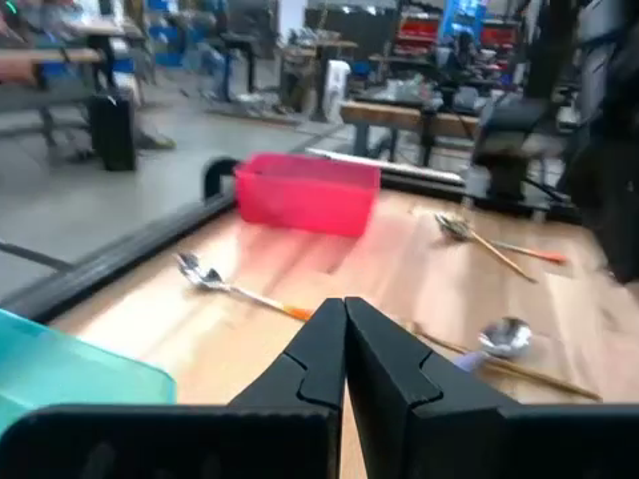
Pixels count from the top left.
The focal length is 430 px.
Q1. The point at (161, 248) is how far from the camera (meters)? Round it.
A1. 0.5 meters.

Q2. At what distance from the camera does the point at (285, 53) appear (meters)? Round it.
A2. 5.3 meters.

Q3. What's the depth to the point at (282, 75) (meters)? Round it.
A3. 5.5 meters.

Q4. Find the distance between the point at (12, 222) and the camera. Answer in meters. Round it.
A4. 2.4 meters.

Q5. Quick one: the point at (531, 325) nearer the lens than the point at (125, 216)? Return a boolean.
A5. True

